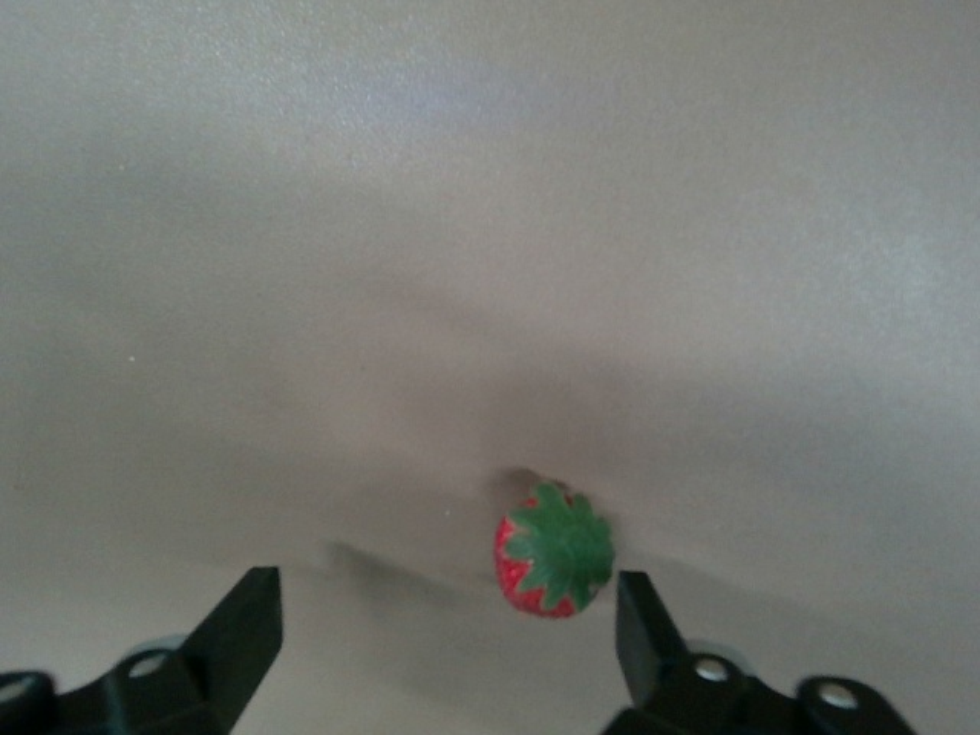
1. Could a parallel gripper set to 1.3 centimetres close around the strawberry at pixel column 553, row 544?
no
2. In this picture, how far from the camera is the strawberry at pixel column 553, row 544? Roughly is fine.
From where the picture was taken, the strawberry at pixel column 553, row 544 is about 14 centimetres away.
